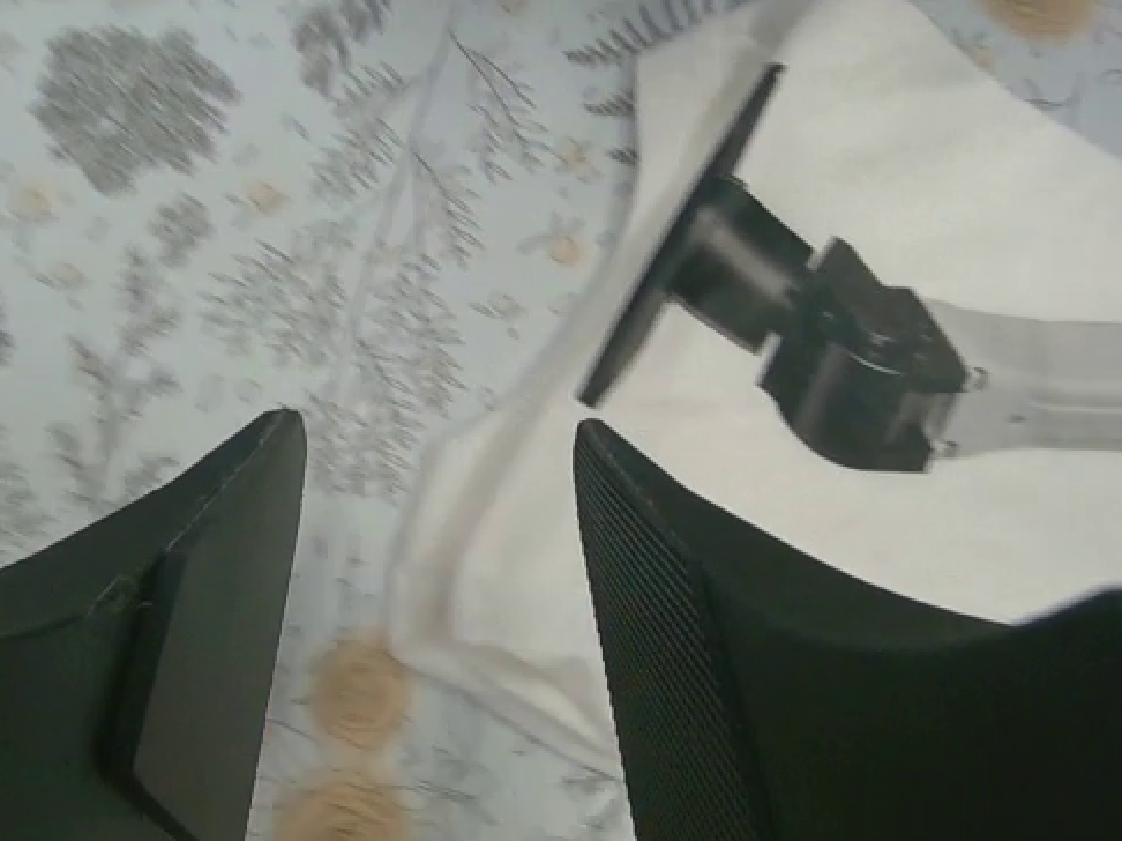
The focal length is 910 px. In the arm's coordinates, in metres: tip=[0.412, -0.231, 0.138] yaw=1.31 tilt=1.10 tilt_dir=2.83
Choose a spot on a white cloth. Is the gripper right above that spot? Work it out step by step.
White cloth: at (889, 146)
Going straight down, the gripper lands at: (392, 477)
Gap right in the picture ≈ 0.146 m
Gap up in the picture ≈ 0.097 m
Picture right, in the arm's axes = (cos(yaw), sin(yaw)) = (cos(1.31), sin(1.31)) = (0.258, 0.966)
Picture up, in the arm's axes = (-sin(yaw), cos(yaw)) = (-0.966, 0.258)
Move = gap right * picture right + gap up * picture up = 0.146 * (0.258, 0.966) + 0.097 * (-0.966, 0.258) = (-0.056, 0.166) m
New position = tip + move = (0.412, -0.231) + (-0.056, 0.166) = (0.356, -0.065) m
Length of the move = sqrt((-0.056)^2 + 0.166^2) = 0.175 m
Lined up (within 0.02 m)? 0.175 >= 0.02, so no
